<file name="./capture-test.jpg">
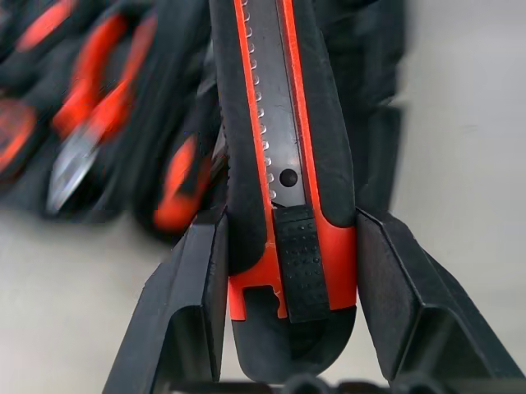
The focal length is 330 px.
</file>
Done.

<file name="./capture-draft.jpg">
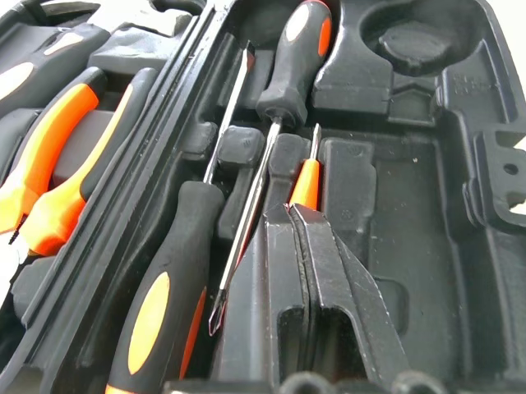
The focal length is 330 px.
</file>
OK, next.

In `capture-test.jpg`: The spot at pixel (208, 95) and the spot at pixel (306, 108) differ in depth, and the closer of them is the spot at pixel (306, 108).
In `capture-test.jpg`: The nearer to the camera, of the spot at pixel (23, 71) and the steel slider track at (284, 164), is the steel slider track at (284, 164).
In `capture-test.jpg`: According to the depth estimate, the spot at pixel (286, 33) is 10.5 cm from the camera.
